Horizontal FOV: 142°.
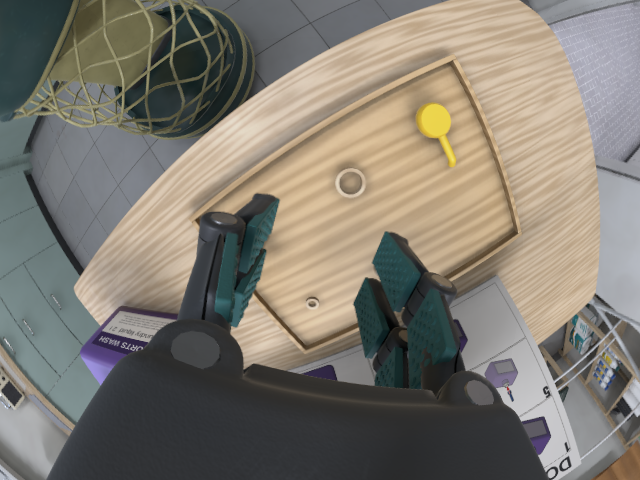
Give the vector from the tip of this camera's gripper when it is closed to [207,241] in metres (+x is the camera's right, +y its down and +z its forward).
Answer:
(-0.036, -0.014, -0.050)

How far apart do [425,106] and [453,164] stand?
0.063 m

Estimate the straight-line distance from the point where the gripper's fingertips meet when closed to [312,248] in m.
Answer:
0.152

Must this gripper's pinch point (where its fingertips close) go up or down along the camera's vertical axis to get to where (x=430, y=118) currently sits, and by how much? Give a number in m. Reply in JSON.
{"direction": "up", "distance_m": 0.124}

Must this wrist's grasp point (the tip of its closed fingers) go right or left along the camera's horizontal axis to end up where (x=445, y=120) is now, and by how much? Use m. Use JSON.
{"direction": "right", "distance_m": 0.115}

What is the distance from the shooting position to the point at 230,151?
246mm

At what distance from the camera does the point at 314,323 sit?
12.60 inches

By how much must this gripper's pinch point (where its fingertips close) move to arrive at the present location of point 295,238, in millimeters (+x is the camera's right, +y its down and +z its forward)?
(-26, -16, 147)

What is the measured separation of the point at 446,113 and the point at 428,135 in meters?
0.029

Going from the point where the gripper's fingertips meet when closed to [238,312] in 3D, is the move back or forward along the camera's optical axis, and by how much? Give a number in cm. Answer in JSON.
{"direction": "back", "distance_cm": 2.5}

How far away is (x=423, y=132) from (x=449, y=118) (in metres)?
0.030

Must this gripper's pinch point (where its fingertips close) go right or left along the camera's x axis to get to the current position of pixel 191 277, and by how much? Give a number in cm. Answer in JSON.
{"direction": "left", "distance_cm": 3.4}

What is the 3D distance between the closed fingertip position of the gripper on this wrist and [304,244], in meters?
0.151

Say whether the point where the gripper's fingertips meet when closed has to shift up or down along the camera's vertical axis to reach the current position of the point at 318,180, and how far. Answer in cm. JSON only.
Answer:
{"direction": "up", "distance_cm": 7.4}

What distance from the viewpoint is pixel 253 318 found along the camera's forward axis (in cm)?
32.7

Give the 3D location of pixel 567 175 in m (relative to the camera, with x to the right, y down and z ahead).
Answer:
(0.352, -0.092, 0.240)

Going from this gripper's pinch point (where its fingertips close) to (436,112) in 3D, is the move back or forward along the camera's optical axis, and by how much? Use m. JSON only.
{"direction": "forward", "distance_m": 0.071}

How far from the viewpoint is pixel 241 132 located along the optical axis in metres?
0.239

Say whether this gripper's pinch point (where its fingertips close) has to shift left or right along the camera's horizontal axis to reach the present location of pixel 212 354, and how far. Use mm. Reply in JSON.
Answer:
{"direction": "left", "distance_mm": 16}

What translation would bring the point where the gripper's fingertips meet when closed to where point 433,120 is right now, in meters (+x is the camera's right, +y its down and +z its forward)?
(0.103, -0.123, 0.074)
